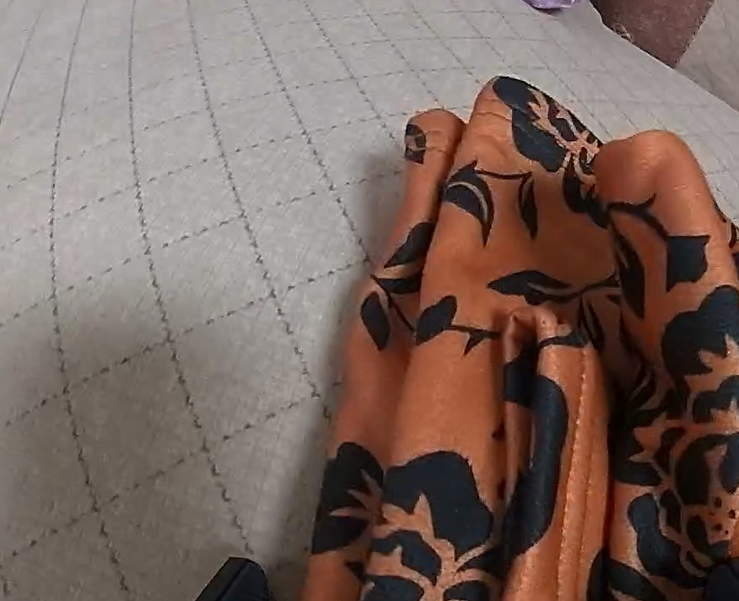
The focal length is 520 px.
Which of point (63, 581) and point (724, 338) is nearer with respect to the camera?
point (724, 338)

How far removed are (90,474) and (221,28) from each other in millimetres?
243

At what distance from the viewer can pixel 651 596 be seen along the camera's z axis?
7.9cm

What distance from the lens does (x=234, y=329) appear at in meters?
0.16

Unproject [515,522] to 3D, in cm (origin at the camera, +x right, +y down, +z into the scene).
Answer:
(2.7, 4.2, 8.9)

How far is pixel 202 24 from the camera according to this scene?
0.863 feet

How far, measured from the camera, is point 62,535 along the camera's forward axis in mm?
114

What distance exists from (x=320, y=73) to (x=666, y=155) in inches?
7.44

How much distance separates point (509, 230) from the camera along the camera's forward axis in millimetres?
138

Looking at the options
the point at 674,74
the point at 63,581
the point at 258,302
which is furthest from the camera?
the point at 674,74

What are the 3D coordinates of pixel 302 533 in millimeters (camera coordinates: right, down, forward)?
(-19, 59, 125)

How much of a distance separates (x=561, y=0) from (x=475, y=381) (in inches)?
15.37

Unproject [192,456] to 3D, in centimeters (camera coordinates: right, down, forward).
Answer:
(-5.0, 4.0, 13.3)

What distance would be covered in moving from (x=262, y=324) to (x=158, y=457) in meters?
0.05

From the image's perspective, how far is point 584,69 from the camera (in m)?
0.32

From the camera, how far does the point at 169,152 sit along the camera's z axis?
19.8cm

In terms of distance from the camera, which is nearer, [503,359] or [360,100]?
[503,359]

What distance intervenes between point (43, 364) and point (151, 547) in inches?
2.69

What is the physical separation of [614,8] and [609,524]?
528mm

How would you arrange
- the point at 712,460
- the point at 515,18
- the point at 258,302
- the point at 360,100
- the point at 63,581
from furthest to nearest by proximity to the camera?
the point at 515,18, the point at 360,100, the point at 258,302, the point at 63,581, the point at 712,460

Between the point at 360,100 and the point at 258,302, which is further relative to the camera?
the point at 360,100

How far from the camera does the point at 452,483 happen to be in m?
0.10

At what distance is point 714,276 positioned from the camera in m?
0.09
